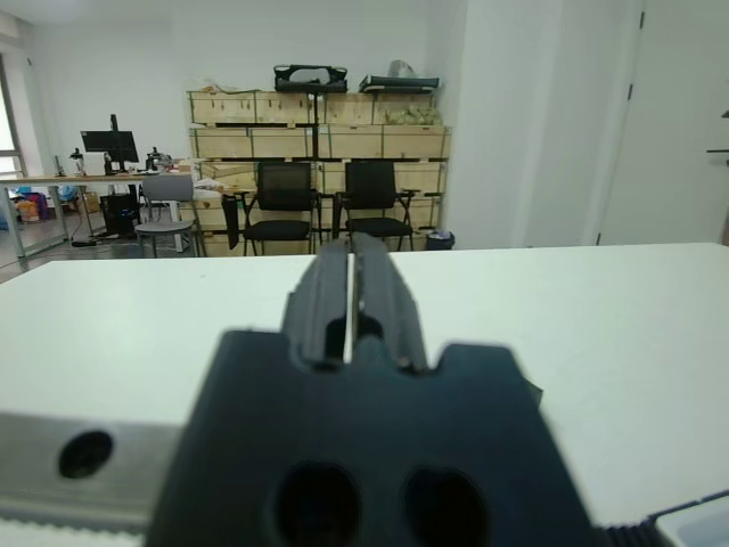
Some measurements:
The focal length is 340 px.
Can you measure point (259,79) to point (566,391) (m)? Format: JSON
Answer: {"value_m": 3.38}
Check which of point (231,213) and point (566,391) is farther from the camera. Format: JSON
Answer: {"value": "point (231,213)"}
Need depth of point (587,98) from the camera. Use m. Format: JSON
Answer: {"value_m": 2.22}
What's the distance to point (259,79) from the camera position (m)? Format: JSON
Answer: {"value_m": 2.96}
